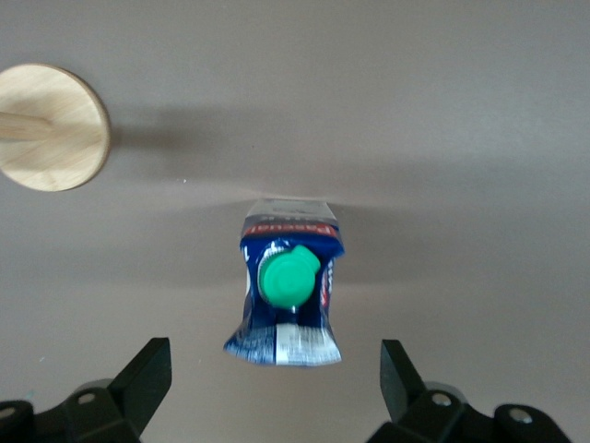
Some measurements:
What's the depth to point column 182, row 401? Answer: 43.7 cm.
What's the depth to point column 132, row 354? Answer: 42.3 cm.
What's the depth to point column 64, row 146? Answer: 36.6 cm.
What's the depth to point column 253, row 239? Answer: 21.0 cm.
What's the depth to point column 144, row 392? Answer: 12.7 cm.
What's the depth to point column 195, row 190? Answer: 38.7 cm.
